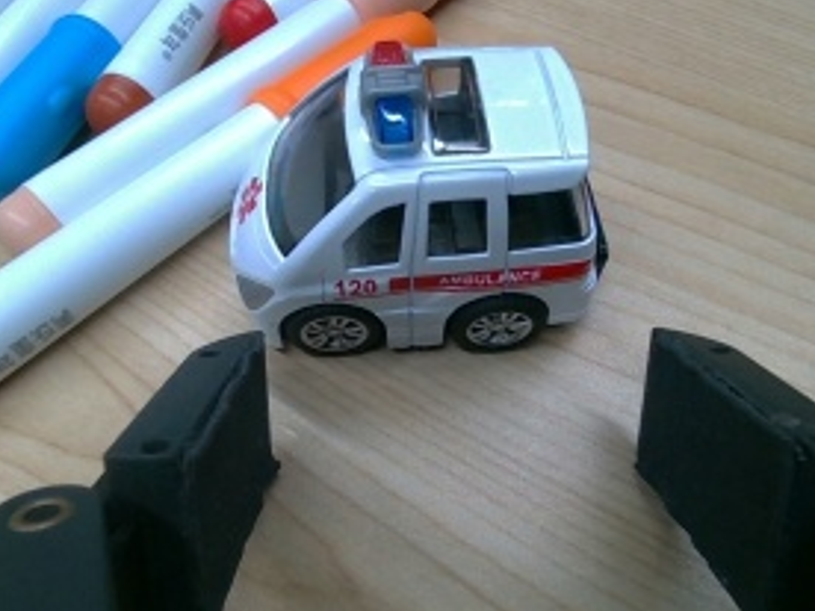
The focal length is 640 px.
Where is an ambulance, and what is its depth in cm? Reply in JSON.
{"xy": [426, 211], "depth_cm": 9.3}
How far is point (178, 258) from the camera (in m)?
0.132
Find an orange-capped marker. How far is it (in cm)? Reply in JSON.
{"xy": [72, 273], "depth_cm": 11.7}
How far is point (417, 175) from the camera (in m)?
0.090
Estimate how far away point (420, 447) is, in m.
0.111
